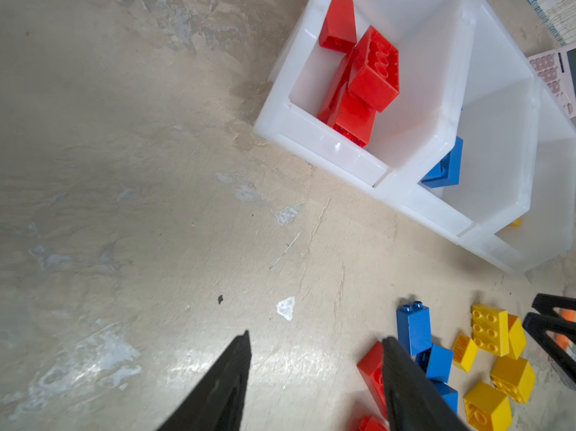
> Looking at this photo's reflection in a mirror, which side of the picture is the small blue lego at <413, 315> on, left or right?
left
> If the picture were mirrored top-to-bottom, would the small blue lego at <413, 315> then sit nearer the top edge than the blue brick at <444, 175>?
yes
